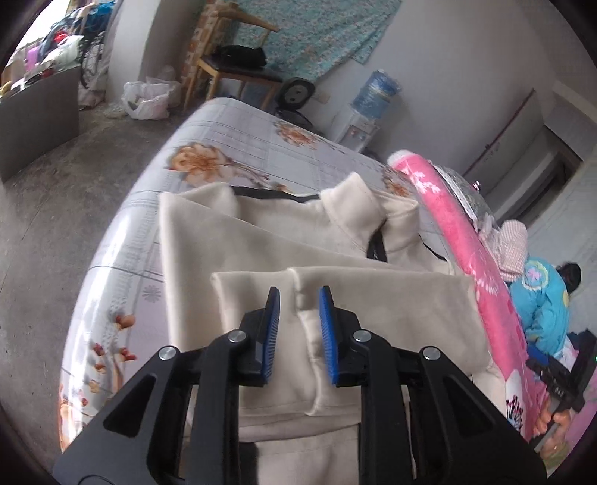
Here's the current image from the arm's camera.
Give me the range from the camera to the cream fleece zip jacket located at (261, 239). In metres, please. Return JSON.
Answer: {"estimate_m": 0.210}
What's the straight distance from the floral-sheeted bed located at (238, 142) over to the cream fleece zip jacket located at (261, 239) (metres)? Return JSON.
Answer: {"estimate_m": 0.201}
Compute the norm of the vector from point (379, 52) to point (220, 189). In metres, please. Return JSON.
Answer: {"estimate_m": 1.883}
